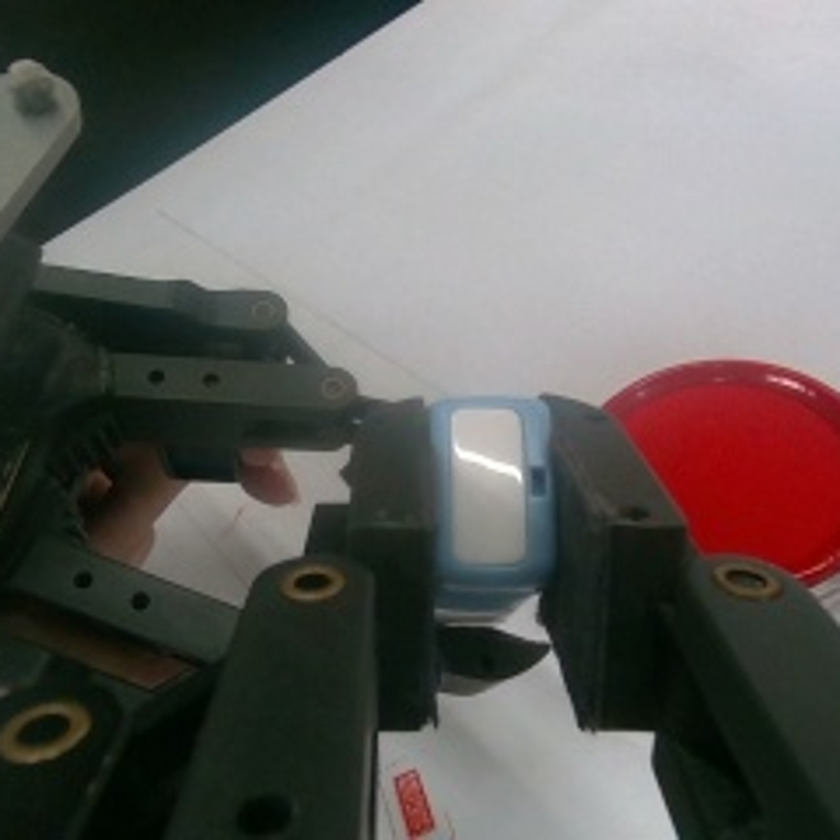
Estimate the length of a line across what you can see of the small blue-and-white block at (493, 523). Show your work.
Actual size ≈ 2.8 cm
Edge pixels: (491, 396), (496, 620)
Size in pixels = √((496 − 491)² + (620 − 396)²) = 224 px
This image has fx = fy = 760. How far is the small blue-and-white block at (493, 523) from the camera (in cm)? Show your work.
Depth = focal length × actual size ÷ size in pixels = 760 × 2.8 ÷ 224 = 9.5 cm
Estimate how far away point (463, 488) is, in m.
0.091
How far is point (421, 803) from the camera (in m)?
0.178
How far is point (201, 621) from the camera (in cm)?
12.5
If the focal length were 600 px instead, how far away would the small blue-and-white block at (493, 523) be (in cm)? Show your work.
Depth = focal length × actual size ÷ size in pixels = 600 × 2.8 ÷ 224 = 7.5 cm
